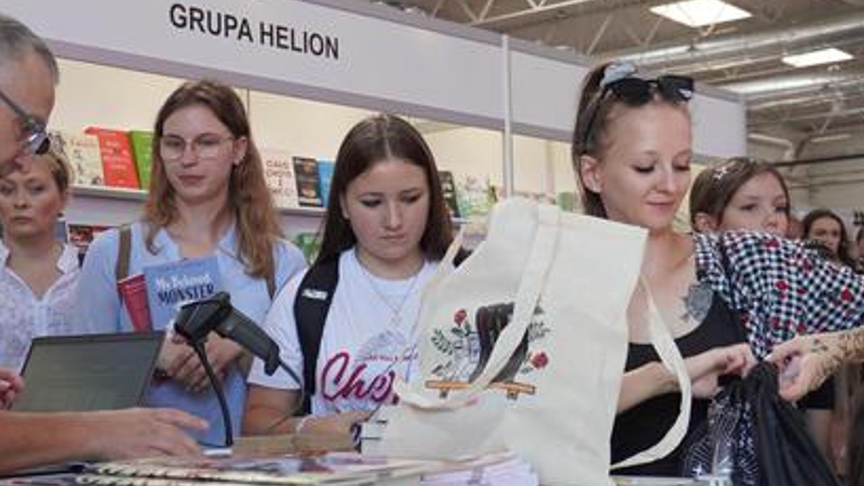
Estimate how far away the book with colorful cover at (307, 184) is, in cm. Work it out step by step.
Edge pixels: (306, 157), (310, 207)
True size ≈ 20.7 cm
Size in the image = √((310 - 306)² + (207 - 157)²) = 50 px
Focal length ≈ 1360 px
Depth = focal length · true size / size in the image = 1360 · 20.7 / 50 = 563.0 cm
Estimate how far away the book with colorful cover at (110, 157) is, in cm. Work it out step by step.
Edge pixels: (106, 127), (122, 188)
True size ≈ 23.2 cm
Size in the image = √((122 - 106)² + (188 - 127)²) = 63 px
Depth = focal length · true size / size in the image = 1360 · 23.2 / 63 = 500.8 cm
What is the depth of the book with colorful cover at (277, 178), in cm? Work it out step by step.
Edge pixels: (275, 150), (284, 207)
True size ≈ 23.4 cm
Size in the image = √((284 - 275)² + (207 - 150)²) = 58 px
Depth = focal length · true size / size in the image = 1360 · 23.4 / 58 = 548.7 cm
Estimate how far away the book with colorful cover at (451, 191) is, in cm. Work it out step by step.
Edge pixels: (445, 170), (456, 219)
True size ≈ 22.7 cm
Size in the image = √((456 - 445)² + (219 - 170)²) = 50 px
Depth = focal length · true size / size in the image = 1360 · 22.7 / 50 = 617.4 cm
